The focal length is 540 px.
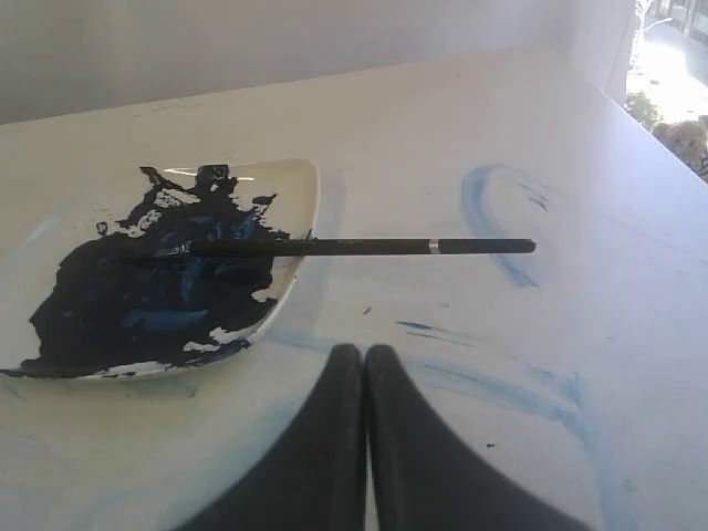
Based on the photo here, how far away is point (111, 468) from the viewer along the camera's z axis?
0.288 m

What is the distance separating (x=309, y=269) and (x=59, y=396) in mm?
176

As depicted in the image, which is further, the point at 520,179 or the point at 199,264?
the point at 520,179

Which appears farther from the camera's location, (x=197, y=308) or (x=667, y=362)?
(x=197, y=308)

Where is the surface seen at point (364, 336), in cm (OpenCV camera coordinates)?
(0.7, 5.8, 33.8)

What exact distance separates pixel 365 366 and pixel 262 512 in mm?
47

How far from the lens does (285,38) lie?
76.8cm

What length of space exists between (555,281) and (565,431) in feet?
0.368

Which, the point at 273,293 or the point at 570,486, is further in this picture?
the point at 273,293

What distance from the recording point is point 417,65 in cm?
70.8

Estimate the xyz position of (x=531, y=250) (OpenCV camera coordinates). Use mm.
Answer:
(123, 5, 377)

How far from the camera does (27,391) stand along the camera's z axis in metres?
0.340

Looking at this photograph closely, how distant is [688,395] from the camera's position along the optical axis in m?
0.277

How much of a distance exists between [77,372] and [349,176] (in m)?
0.273

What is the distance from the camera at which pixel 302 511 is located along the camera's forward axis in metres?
0.063

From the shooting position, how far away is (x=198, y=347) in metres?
0.342

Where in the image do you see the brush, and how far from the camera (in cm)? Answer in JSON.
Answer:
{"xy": [365, 247], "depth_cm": 35.8}

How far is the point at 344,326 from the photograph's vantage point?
347 mm
